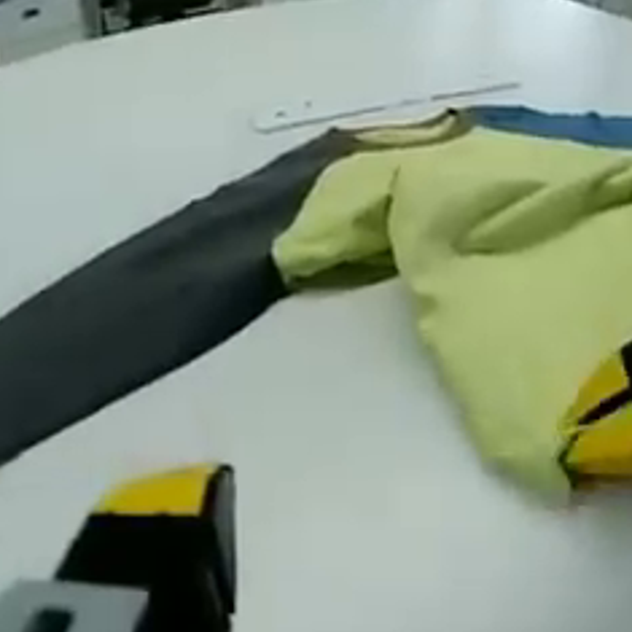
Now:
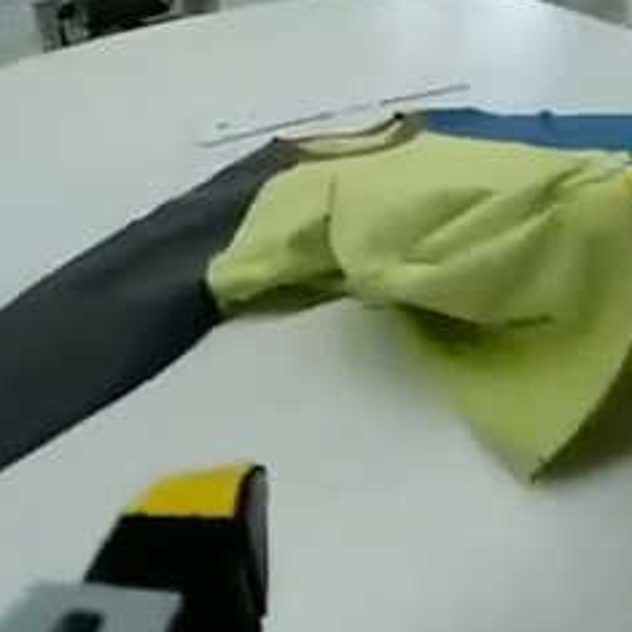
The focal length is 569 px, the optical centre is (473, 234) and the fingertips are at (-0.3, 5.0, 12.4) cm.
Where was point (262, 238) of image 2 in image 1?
[325, 219]
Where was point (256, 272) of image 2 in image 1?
[321, 251]
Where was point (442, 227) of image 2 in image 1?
[495, 215]
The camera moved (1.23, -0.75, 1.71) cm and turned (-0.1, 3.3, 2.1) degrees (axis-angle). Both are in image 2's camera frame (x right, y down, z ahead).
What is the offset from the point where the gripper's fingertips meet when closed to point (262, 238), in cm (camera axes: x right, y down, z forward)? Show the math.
Match in image 1: (325, 219)
Lens distortion: too large to triangulate
Estimated depth ≈ 32.3 cm
Right of the camera ≈ -12.6 cm
Down from the camera ≈ 0.2 cm
Offset = (right, down, depth) - fingertips = (-12.6, 0.2, 32.3) - (-0.3, 5.0, 12.4) = (-12.3, -4.8, 19.9) cm
Between the fingers? no
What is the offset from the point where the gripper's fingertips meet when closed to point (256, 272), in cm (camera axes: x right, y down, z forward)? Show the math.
Match in image 1: (321, 251)
Lens distortion: too large to triangulate
Estimated depth ≈ 28.6 cm
Right of the camera ≈ -11.5 cm
Down from the camera ≈ 2.1 cm
Offset = (right, down, depth) - fingertips = (-11.5, 2.1, 28.6) - (-0.3, 5.0, 12.4) = (-11.2, -2.9, 16.2) cm
Between the fingers? no
